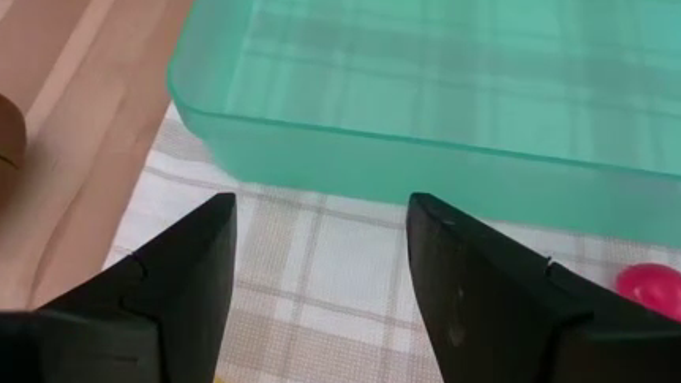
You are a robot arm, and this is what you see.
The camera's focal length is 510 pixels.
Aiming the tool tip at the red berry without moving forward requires five inches to the right and three inches down.
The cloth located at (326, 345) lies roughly four inches from the fingertips.
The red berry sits eight inches from the camera.
